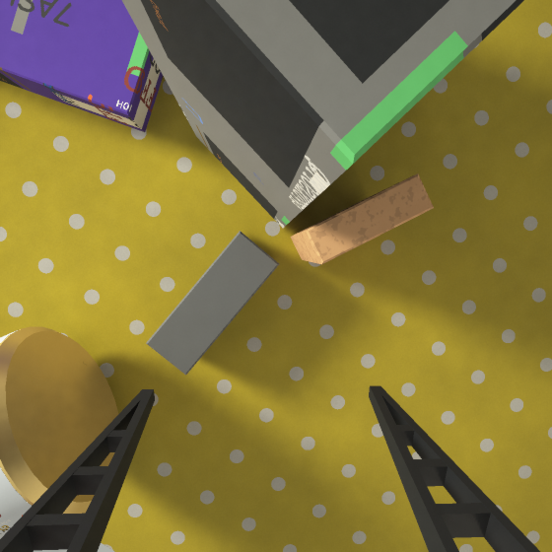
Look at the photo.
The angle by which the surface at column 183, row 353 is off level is 0 deg.
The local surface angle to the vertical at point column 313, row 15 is 90 deg.
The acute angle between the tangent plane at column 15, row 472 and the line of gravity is 45 deg.
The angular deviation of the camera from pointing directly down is 5 deg.
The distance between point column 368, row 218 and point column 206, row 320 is 9cm.
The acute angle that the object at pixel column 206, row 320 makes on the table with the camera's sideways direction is 50 deg.
